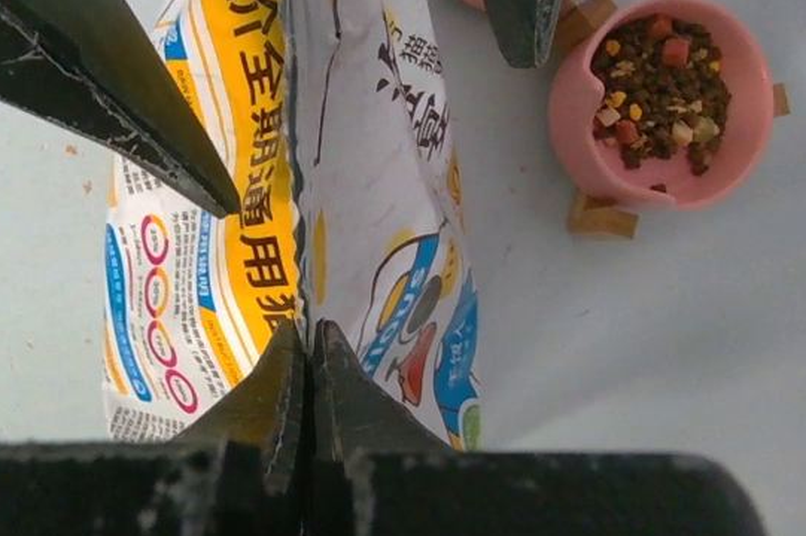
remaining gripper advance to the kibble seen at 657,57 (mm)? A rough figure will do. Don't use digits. Two hundred sixty-four millimetres.
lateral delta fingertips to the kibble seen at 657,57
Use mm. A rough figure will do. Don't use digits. Two hundred eleven millimetres right.
